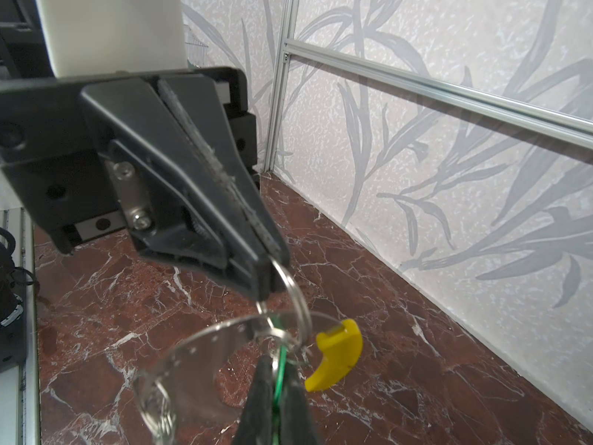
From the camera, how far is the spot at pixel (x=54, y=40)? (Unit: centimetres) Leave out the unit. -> 8.0
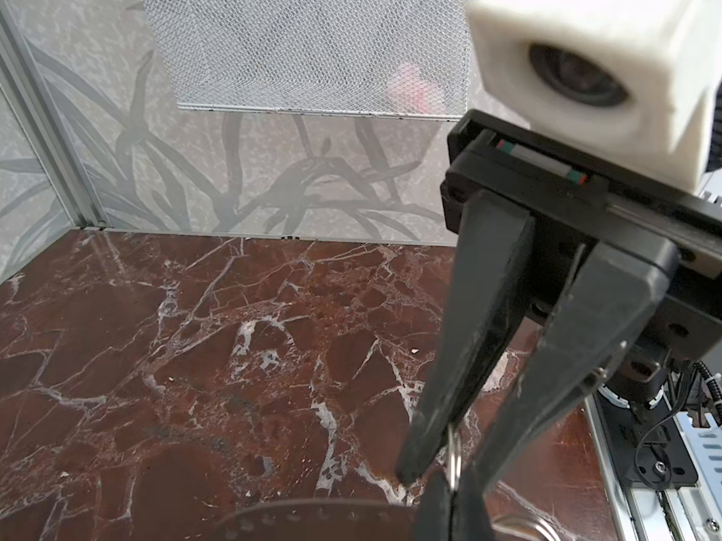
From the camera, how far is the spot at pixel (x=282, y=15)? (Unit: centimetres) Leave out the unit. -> 54.4
